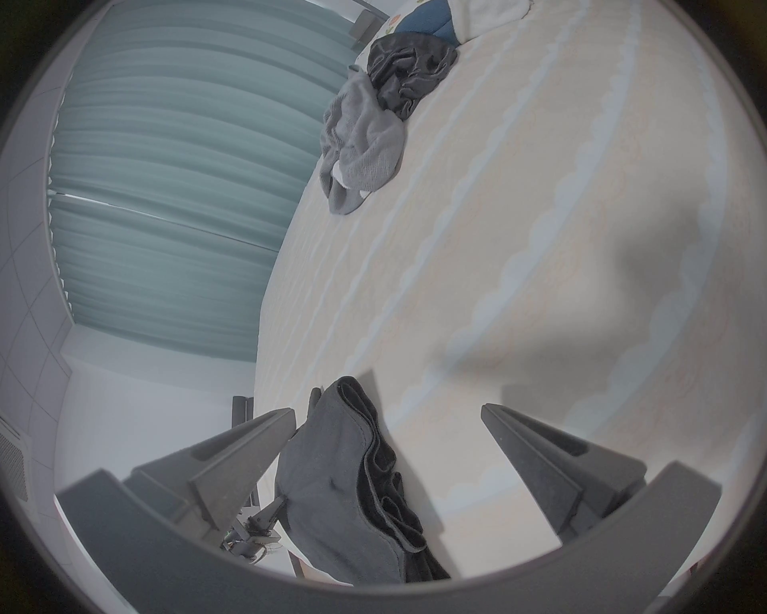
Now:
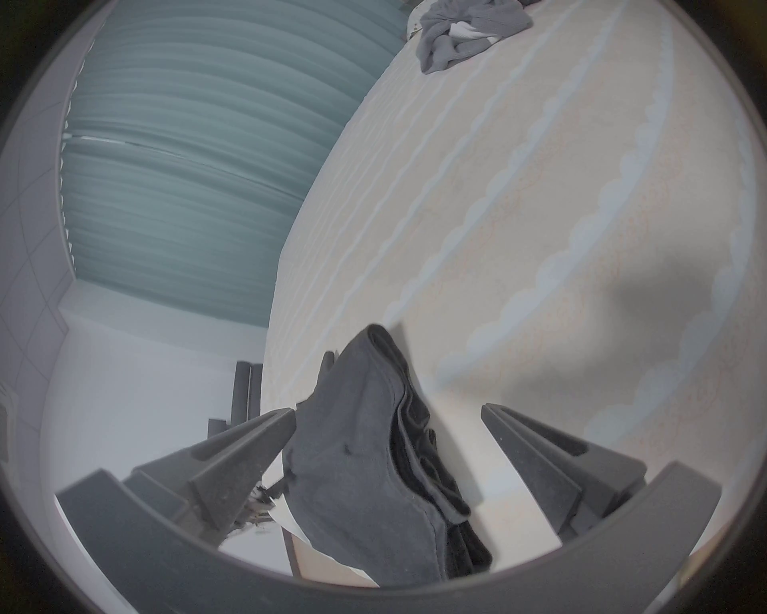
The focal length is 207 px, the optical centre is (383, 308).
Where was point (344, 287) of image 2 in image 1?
[286, 402]
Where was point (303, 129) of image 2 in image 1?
[271, 187]
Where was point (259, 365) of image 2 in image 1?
[252, 399]
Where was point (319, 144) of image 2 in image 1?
[288, 199]
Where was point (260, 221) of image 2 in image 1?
[242, 271]
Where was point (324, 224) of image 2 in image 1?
[280, 323]
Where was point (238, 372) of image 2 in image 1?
[234, 405]
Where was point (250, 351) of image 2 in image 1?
[243, 387]
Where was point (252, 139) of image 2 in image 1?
[226, 200]
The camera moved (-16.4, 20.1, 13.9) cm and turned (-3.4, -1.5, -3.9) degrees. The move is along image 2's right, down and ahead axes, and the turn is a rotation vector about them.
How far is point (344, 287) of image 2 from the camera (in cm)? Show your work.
In image 1: (286, 402)
Lens distortion: too large to triangulate
Depth ≈ 29.4 cm
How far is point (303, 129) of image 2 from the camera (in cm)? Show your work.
In image 1: (271, 187)
Lens distortion: too large to triangulate
Depth ≈ 102.6 cm
